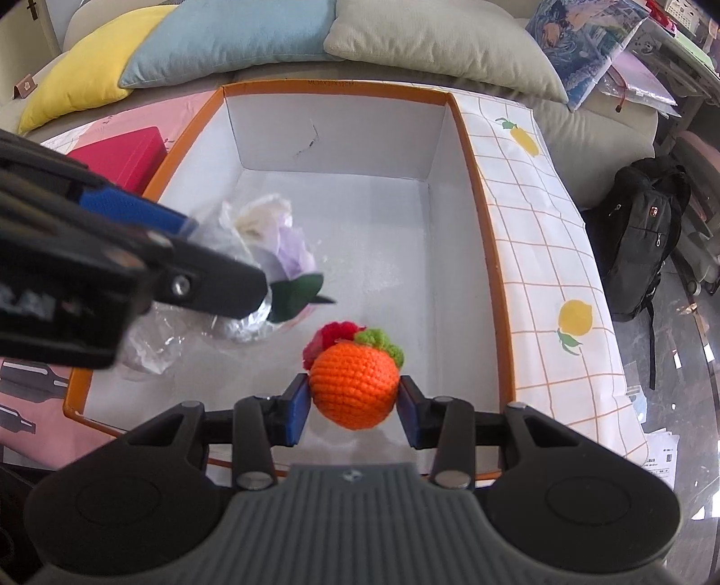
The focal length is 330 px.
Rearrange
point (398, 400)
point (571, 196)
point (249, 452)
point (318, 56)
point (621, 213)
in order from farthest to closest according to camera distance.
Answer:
point (571, 196) > point (621, 213) > point (318, 56) > point (398, 400) > point (249, 452)

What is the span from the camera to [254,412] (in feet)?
0.282

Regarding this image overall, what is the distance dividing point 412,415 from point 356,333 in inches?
1.90

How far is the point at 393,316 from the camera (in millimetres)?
281

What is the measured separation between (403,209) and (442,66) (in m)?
0.353

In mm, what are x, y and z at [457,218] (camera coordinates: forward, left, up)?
(237, -76, 63)

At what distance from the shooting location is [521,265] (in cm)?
31.0

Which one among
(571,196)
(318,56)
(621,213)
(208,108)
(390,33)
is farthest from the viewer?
(571,196)

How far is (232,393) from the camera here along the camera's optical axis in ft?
0.806

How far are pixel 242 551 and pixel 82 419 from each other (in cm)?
14.6

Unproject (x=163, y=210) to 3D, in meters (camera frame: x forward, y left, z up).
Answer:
(0.124, 0.082, 0.040)

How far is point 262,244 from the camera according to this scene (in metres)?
0.115

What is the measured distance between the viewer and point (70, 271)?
4.5cm

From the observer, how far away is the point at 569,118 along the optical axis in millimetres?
543

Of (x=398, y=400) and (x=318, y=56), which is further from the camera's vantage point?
(x=318, y=56)

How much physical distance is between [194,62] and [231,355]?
552 mm

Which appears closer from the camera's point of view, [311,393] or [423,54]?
[311,393]

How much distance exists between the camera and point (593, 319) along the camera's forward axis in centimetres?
28.8

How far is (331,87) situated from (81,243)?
0.913ft

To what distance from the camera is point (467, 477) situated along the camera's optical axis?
0.057 metres

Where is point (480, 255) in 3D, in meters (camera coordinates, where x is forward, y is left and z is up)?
(0.188, -0.074, 0.028)

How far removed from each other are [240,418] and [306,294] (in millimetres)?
51
